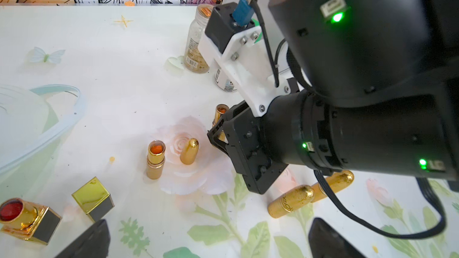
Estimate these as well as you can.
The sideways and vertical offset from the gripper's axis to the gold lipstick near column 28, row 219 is 14.0 cm left and 5.0 cm down.
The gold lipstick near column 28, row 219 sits 15.5 cm from the gripper's fingertips.
